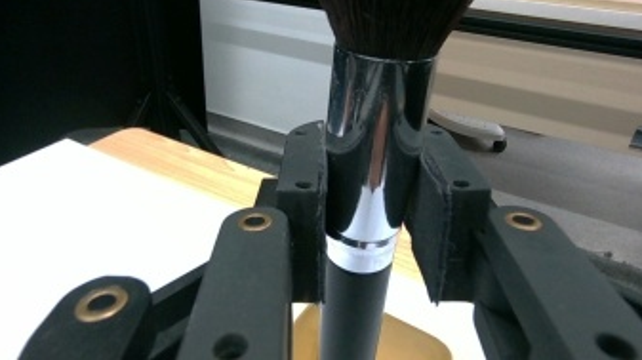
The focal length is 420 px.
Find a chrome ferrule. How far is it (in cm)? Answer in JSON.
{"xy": [380, 88], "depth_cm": 7.7}
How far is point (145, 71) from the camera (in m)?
1.536
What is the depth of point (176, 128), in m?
1.682
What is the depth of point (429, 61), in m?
0.078
